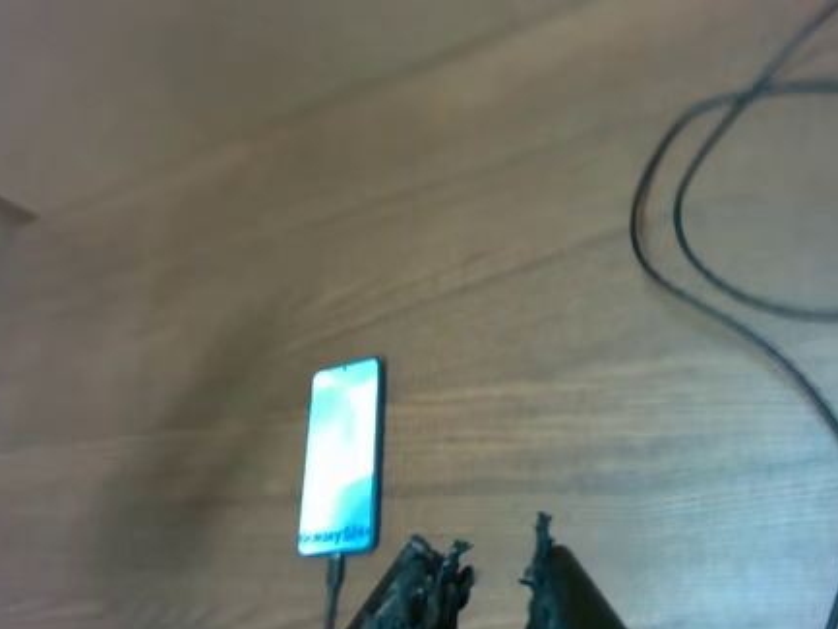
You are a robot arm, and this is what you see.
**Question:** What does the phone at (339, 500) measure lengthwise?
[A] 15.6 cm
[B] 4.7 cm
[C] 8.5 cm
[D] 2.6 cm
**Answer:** A

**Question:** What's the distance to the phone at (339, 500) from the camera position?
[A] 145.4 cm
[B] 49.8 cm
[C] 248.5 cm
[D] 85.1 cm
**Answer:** B

